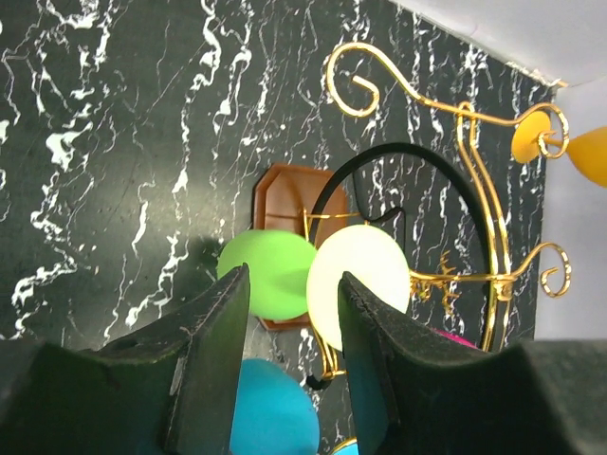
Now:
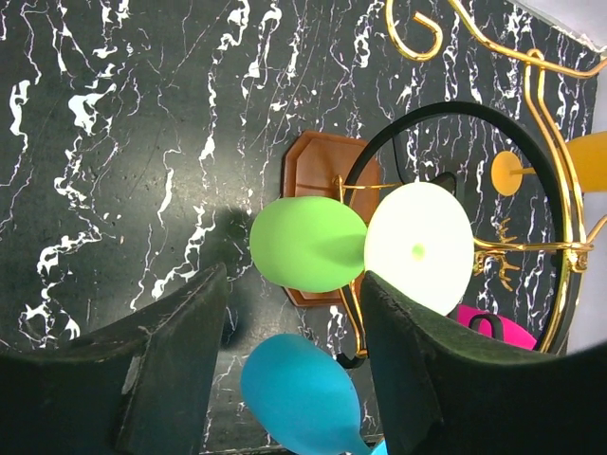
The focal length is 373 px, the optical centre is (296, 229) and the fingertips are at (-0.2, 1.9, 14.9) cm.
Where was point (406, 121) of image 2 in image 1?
[363, 158]
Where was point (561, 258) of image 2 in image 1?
[489, 288]
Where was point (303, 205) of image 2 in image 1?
[267, 238]
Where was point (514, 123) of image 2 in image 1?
[452, 167]
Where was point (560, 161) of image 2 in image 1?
[486, 200]
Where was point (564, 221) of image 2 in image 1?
[490, 255]
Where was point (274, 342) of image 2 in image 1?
[246, 366]
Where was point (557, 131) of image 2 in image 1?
[486, 173]
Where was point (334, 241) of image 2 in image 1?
[293, 273]
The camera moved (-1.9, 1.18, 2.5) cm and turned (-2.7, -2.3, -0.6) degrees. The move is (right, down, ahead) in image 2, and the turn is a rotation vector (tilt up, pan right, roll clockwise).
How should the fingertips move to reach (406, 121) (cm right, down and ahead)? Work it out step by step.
Match in image 1: (363, 158)
Lens distortion: small
With the camera's turn undone = (363, 158) rotated by (2.7, 2.3, 0.6) degrees = (380, 140)
Disparity in x = 380 - 406 = -26 px
Pixels from centre = 380 - 296 = 84 px
Depth = (focal length * move right - pixels from centre * move ahead) / disparity = (373 * (-1.9) - 84 * 2.5) / (-26) = (-708.7 - 210) / (-26) = -918.7 / (-26) = 35.3 cm
Right of the camera = (x - centre x) * depth / focal length = (406 - 296) * 35.3 / 373 = 10.4 cm
Down from the camera = (y - centre y) * depth / focal length = (121 - 229) * 35.3 / 373 = -10.2 cm
From the fingertips = (right, down, depth) - fingertips = (10.4, -10.2, 35.3) - (-0.2, 1.9, 14.9) = (10.6, -12.1, 20.4) cm
Between the fingers? no
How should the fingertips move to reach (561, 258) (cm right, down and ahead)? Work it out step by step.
Match in image 1: (489, 288)
Lens distortion: small
With the camera's turn undone = (489, 288) rotated by (2.7, 2.3, 0.6) degrees = (506, 273)
Disparity in x = 506 - 561 = -55 px
Pixels from centre = 506 - 296 = 210 px
Depth = (focal length * move right - pixels from centre * move ahead) / disparity = (373 * (-1.9) - 210 * 2.5) / (-55) = (-708.7 - 525) / (-55) = -1233.7 / (-55) = 22.4 cm
Right of the camera: about 16.2 cm
Down from the camera: about 1.7 cm
From the fingertips = (right, down, depth) - fingertips = (16.2, 1.7, 22.4) - (-0.2, 1.9, 14.9) = (16.4, -0.2, 7.5) cm
Between the fingers? no
